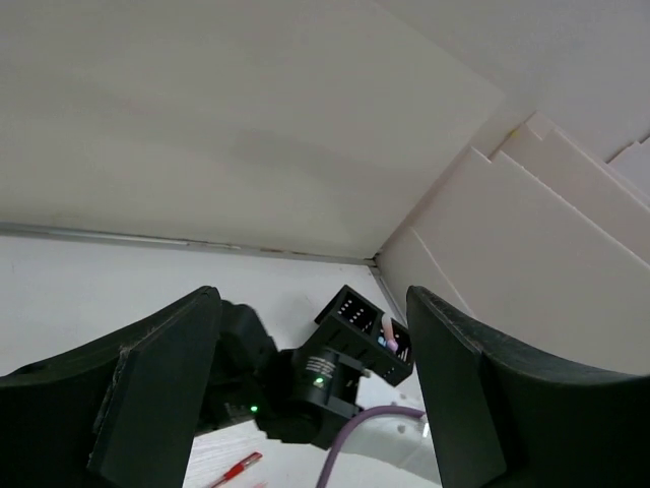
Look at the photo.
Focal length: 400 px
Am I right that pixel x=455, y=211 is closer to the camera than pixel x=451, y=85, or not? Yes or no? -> no
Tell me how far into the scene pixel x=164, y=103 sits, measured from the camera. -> 60.6 cm
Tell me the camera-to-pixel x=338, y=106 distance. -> 74.0 cm
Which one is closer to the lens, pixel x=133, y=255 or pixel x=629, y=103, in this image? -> pixel x=133, y=255
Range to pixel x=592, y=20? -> 82.8 cm
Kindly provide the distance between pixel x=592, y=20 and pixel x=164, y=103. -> 87.7 cm
